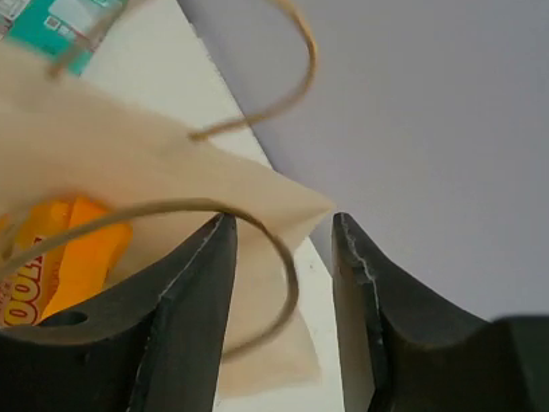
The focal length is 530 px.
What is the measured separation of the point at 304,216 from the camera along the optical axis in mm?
315

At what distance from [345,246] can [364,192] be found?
51.3 centimetres

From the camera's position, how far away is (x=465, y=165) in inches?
20.40

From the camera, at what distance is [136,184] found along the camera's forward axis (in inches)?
13.31

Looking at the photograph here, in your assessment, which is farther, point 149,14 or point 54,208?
point 149,14

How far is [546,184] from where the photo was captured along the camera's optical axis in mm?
472

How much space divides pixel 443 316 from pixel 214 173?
249 mm

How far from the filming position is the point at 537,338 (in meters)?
0.033

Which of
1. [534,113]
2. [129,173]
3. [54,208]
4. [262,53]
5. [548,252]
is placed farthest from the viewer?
[262,53]

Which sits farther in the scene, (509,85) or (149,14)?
(149,14)

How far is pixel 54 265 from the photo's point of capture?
0.374 meters

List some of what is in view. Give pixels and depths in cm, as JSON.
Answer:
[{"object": "orange-yellow pouch", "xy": [51, 255], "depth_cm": 37.5}]

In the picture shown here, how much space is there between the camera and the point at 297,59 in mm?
600

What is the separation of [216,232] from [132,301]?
42 millimetres

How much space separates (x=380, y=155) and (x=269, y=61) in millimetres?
179

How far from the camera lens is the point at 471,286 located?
0.580 meters

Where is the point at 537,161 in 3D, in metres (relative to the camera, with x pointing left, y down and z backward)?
(-0.243, -0.040, -0.468)

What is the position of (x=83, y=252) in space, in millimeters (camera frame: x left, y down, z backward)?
(131, 32, -372)
